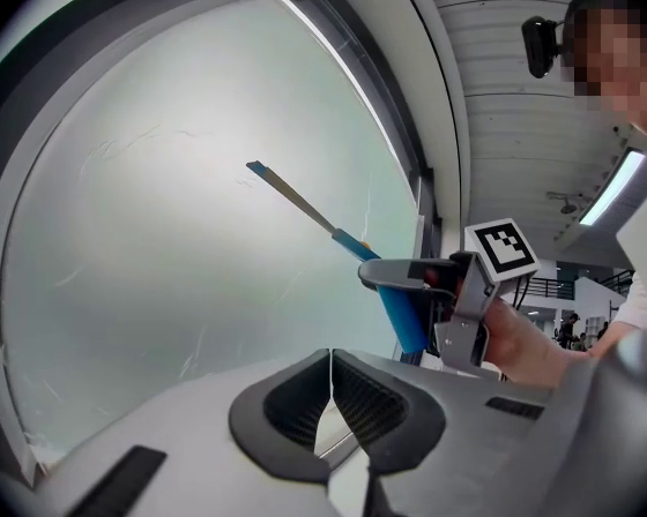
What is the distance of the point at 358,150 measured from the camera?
1.942 feet

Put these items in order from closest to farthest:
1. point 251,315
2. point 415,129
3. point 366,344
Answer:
1. point 251,315
2. point 366,344
3. point 415,129

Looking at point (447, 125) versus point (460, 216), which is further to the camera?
point (460, 216)

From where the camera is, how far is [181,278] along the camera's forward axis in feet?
0.74

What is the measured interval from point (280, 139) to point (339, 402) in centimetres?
45.2

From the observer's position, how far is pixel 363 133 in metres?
0.62

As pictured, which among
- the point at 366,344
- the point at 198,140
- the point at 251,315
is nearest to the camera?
the point at 198,140

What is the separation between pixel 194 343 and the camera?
23.6 cm

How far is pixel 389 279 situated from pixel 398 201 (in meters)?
0.90

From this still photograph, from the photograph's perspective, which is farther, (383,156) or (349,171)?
(383,156)

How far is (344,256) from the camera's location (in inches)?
21.73

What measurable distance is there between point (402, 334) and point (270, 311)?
10.77 inches

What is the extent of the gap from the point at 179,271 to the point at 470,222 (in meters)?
3.33

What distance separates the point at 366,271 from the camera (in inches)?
7.87

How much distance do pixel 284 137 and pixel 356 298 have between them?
544 mm

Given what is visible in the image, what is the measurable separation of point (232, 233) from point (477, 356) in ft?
1.23

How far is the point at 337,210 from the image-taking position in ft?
1.68

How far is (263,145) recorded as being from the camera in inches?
12.55

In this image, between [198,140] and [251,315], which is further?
[251,315]

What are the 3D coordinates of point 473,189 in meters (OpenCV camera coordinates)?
(1.845, -0.879, 1.694)

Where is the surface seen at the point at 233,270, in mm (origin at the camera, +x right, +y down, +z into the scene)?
(-160, 21, 293)

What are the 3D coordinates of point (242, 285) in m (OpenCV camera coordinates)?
(-0.151, 0.049, 0.305)

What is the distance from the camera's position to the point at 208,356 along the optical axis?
0.826ft
